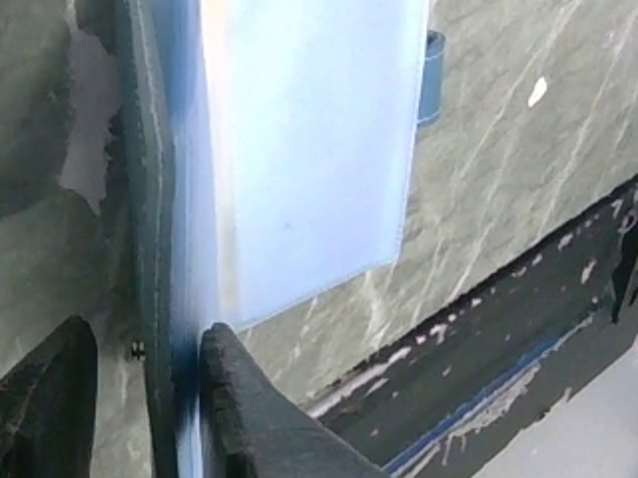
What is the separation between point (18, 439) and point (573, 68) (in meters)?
0.262

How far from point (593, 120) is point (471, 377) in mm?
111

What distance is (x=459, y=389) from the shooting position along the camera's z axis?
0.362m

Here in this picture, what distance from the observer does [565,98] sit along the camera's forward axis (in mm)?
315

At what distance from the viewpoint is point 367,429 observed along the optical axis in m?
0.319

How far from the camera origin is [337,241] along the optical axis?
0.743 ft

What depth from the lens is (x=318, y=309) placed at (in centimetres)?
25.8

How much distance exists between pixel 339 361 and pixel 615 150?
0.160m

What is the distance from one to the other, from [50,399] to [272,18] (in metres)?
0.101

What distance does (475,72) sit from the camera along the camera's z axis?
264mm

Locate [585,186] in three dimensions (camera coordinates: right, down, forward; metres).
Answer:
(0.104, -0.021, 0.363)

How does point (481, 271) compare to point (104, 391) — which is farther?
point (481, 271)

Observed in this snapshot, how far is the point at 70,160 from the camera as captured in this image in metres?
0.167

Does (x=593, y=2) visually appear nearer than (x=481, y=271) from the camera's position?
Yes

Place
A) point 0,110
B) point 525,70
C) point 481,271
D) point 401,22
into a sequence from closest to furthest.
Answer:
point 0,110
point 401,22
point 525,70
point 481,271

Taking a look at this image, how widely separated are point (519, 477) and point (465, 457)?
94 mm

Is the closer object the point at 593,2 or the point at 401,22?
the point at 401,22

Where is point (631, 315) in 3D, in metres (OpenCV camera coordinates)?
(0.156, 0.039, 0.469)

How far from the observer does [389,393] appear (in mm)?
319

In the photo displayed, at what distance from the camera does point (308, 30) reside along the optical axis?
184 mm

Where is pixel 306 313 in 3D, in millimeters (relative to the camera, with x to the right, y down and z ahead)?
(-5, 22, 254)

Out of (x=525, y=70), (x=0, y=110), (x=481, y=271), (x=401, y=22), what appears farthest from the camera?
(x=481, y=271)

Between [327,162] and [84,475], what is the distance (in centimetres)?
10.1
